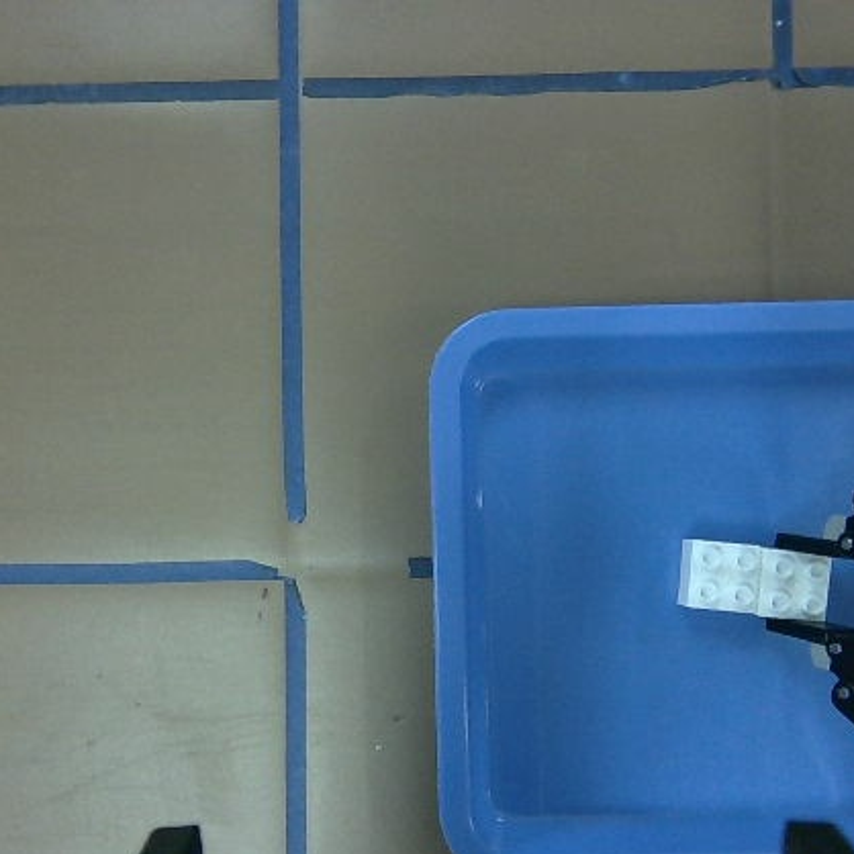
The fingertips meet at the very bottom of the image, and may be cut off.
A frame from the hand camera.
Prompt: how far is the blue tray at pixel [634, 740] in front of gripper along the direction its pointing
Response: about 11.5 in

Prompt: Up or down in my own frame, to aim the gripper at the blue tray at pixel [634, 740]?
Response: down

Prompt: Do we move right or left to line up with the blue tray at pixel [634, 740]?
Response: right

